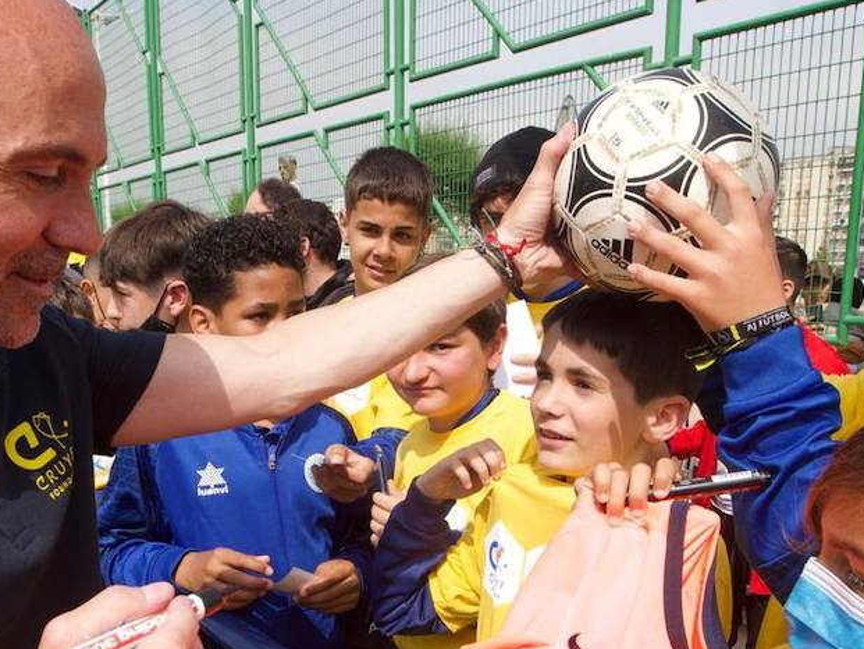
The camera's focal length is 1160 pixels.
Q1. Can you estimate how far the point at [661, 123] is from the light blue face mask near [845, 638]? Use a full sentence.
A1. distance from the light blue face mask near [845, 638] to the point at [661, 123] is roughly 18 inches

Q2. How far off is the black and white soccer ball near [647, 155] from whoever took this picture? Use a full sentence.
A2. The range from the camera to the black and white soccer ball near [647, 155] is 38 inches.

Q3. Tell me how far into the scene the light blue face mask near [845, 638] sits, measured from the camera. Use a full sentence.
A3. The light blue face mask near [845, 638] is at a depth of 32 inches.

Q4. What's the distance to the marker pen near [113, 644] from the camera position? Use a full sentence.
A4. The range from the camera to the marker pen near [113, 644] is 25 inches.

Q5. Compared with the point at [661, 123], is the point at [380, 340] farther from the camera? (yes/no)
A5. yes

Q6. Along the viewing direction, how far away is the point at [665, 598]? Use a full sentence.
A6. From the viewpoint of this photo, the point at [665, 598] is 37 inches away.

